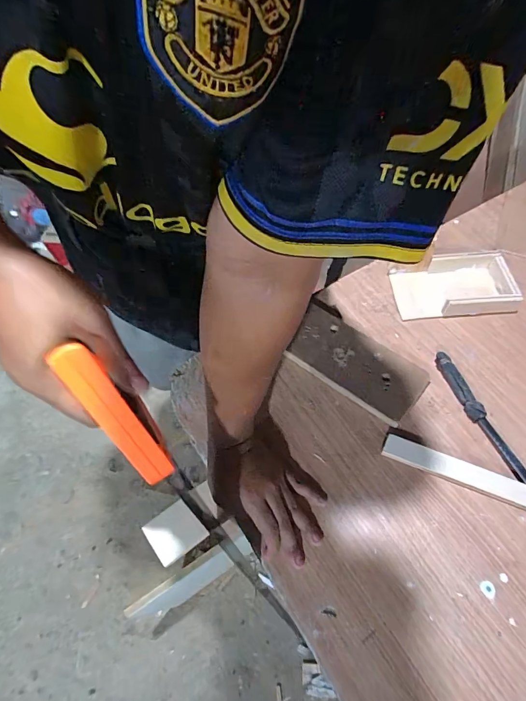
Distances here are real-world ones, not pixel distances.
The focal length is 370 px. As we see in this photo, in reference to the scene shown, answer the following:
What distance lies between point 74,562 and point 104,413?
1.12 metres

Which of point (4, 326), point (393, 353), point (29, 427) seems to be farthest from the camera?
point (29, 427)

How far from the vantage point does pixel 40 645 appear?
97.4cm

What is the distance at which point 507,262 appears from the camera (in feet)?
1.95

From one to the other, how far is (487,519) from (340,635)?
8.80 inches

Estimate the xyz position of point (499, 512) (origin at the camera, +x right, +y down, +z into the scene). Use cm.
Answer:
(29.4, 20.2, 41.2)

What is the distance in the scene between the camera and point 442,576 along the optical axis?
1.248ft

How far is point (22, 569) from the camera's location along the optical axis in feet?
3.59

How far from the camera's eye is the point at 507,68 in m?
0.18

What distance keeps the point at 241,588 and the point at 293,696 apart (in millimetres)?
294

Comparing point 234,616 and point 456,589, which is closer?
point 456,589

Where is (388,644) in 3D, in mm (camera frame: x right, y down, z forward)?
(135, 316, 347)

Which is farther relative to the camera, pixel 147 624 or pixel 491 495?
pixel 147 624

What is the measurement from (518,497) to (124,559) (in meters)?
1.09

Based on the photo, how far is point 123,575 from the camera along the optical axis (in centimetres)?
105.3

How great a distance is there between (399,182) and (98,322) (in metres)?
0.20

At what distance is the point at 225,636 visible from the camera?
3.072ft

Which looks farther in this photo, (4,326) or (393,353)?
(393,353)

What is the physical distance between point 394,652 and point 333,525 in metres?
0.14

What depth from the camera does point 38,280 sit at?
246 millimetres

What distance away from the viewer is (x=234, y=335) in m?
0.32

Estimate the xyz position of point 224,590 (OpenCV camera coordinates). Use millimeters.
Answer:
(-109, 699, 1001)

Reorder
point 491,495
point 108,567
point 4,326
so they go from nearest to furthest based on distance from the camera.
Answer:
point 4,326 → point 491,495 → point 108,567
